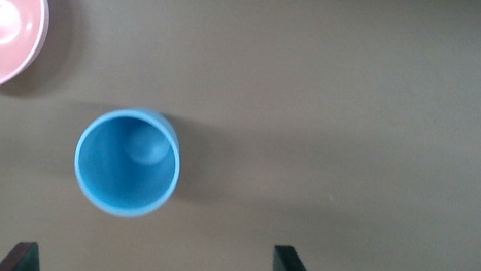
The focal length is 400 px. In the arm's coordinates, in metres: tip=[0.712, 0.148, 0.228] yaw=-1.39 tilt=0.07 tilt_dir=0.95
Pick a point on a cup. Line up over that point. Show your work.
Cup: pixel (127, 162)
Going straight down, the gripper lands at: (178, 176)
Offset right in the image ≈ -0.056 m
Offset up in the image ≈ -0.006 m, ignoring height (the point only appears above the landing spot because of the viewpoint)
Image right, in the arm's axes = (cos(yaw), sin(yaw)) = (cos(-1.39), sin(-1.39)) = (0.180, -0.984)
Image up, in the arm's axes = (-sin(yaw), cos(yaw)) = (0.984, 0.180)
Move = offset right × image right + offset up × image up = -0.056 × (0.180, -0.984) + (-0.006) × (0.984, 0.180) = (-0.016, 0.054) m
Goal = tip + move = (0.712, 0.148) + (-0.016, 0.054) = (0.696, 0.202) m
Distance to move = √((-0.016)² + 0.054²) = 0.056 m
Lined up before moving (within 0.02 m)? 0.056 ≥ 0.02, so no
